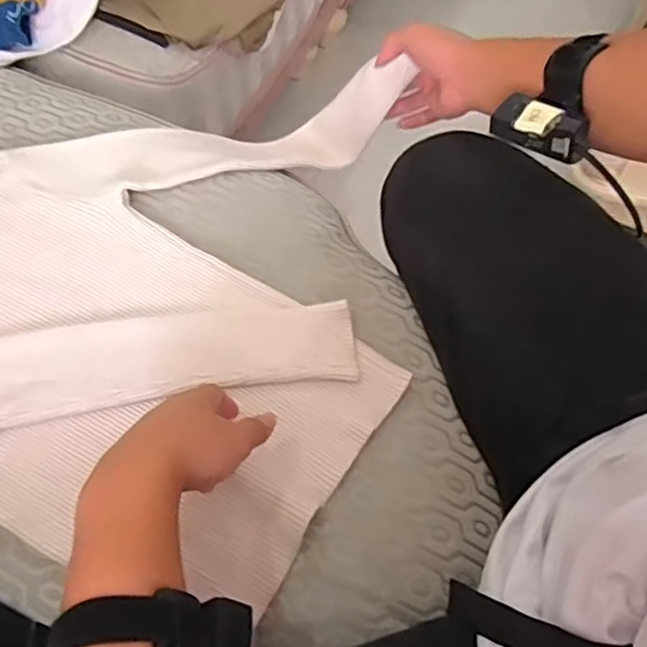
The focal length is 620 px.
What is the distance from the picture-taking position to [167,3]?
0.751m

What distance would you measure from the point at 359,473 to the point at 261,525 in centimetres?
9.2

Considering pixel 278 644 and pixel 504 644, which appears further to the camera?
pixel 278 644

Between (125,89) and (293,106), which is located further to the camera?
(293,106)

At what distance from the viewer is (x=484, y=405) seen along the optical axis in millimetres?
537

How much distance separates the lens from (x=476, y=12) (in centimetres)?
178.0

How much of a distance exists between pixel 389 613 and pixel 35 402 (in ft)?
1.074

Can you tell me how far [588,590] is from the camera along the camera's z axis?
0.334 meters

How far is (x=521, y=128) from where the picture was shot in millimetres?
478

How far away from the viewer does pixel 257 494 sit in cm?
47.6

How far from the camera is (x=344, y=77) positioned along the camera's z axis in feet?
4.552

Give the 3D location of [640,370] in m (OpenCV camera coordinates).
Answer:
(0.222, 0.034, 0.456)

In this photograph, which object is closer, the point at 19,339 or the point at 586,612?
the point at 586,612

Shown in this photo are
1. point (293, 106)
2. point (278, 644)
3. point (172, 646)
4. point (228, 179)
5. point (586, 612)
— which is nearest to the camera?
point (172, 646)

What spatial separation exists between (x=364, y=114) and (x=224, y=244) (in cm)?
20.9

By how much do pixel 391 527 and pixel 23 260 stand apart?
41.4 cm

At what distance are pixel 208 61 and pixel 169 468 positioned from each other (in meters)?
0.634

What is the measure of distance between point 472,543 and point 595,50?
1.287 feet

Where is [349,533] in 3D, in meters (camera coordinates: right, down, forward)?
(0.019, 0.167, 0.497)

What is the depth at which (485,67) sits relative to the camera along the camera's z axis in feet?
1.795

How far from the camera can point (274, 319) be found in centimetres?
55.3

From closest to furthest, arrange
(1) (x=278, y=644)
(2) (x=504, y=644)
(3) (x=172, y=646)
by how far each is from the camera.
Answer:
(3) (x=172, y=646) < (2) (x=504, y=644) < (1) (x=278, y=644)

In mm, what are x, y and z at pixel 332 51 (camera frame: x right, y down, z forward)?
(15, -592, 1364)
